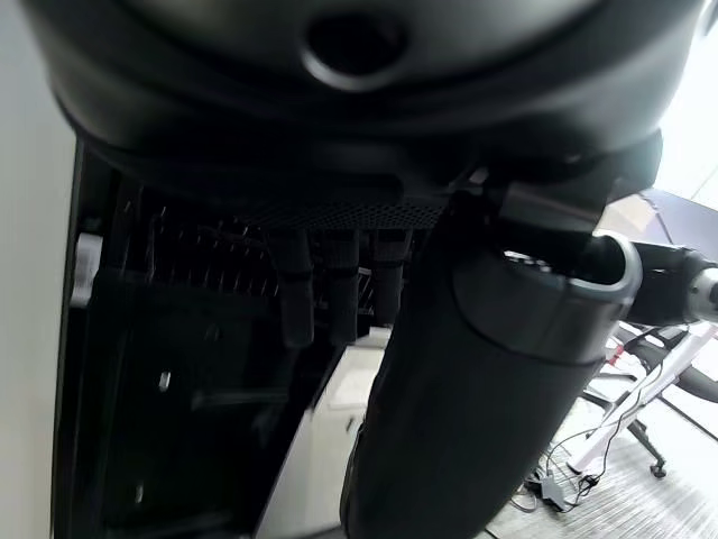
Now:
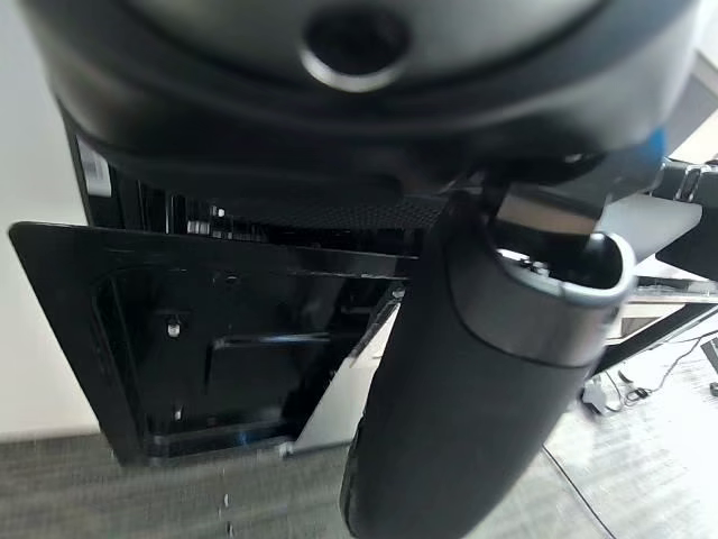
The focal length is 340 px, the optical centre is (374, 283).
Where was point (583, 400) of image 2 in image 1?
[542, 496]
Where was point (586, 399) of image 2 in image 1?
[544, 495]
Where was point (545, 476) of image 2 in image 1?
out of view
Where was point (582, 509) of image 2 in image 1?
out of view
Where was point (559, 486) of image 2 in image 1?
out of view
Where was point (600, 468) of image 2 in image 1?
out of view
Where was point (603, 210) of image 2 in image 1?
on the gripper
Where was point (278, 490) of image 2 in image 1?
out of view
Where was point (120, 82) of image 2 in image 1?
on the gripper
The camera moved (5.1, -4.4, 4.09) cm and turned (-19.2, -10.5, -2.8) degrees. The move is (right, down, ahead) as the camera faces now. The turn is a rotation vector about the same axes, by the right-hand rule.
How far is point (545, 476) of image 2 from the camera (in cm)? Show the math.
Match in image 1: out of view, so can't triangulate
Depth by eye ≈ 90.0 cm
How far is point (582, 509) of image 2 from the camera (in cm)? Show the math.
Match in image 1: out of view, so can't triangulate
Depth by eye ≈ 88.7 cm
